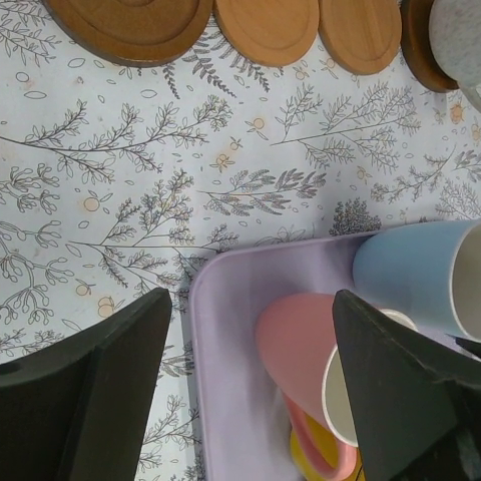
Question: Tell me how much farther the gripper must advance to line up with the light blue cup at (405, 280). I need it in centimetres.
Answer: 7.7 centimetres

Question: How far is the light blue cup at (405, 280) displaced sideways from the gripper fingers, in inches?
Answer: 4.2 inches right

